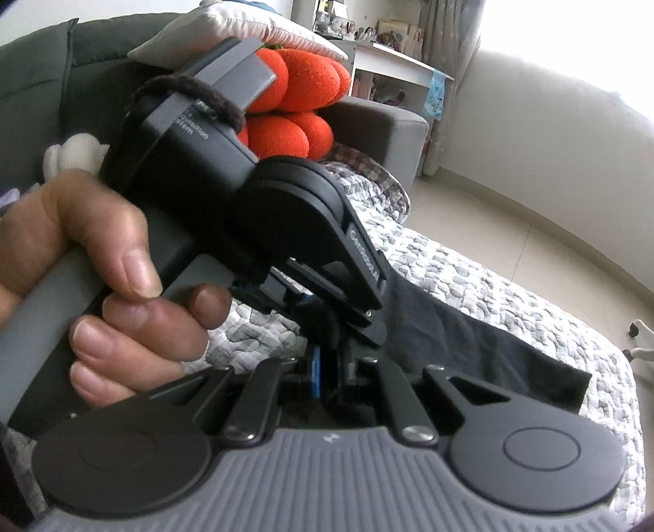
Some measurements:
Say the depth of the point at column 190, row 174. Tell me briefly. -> It's about 0.09 metres away.
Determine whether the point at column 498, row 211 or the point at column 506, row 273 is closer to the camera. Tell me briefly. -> The point at column 506, row 273 is nearer the lens.
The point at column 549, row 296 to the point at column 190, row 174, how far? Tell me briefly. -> About 1.42 metres.
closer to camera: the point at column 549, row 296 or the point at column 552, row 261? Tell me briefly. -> The point at column 549, row 296 is the nearer one.
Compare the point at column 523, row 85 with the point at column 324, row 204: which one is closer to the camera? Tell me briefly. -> The point at column 324, row 204 is nearer the lens.
